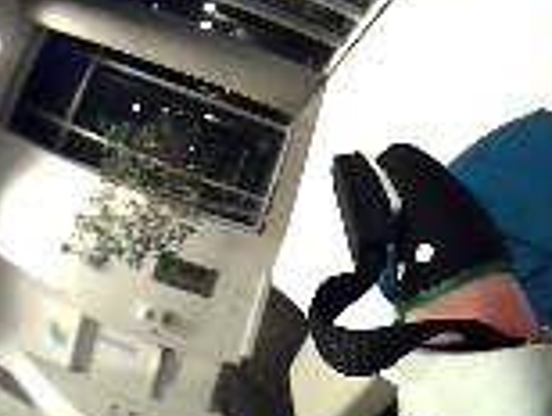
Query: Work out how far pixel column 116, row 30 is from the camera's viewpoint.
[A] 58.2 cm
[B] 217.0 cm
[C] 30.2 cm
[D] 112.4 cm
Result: [B] 217.0 cm
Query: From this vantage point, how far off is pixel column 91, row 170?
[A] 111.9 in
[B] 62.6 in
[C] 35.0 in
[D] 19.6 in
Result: [A] 111.9 in
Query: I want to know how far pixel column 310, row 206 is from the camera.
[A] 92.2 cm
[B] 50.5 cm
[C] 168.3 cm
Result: [A] 92.2 cm
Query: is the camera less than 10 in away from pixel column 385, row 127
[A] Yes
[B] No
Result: [B] No
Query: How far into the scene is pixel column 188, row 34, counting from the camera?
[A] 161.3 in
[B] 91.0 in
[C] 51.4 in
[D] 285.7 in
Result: [B] 91.0 in
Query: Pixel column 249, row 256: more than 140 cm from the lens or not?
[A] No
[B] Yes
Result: [B] Yes
